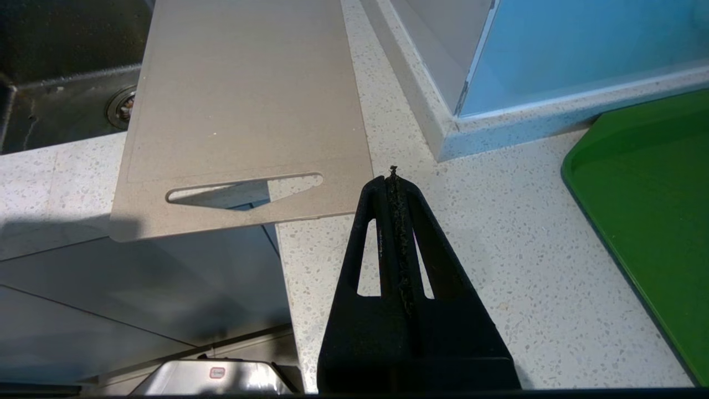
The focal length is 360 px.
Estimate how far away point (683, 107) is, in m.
0.361
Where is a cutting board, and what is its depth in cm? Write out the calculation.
Pixel: (247, 112)
Endpoints: (130, 122), (358, 94)
Size in the image = sqrt((358 - 130)^2 + (122 - 94)^2) = 230 px
Physical size: about 25.7 cm
Distance = focal length * physical size / size in the image = 360 * 25.7 / 230 = 40.2 cm
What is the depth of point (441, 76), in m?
0.343
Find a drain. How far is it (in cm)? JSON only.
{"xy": [119, 108], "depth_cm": 67.3}
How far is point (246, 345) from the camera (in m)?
1.011
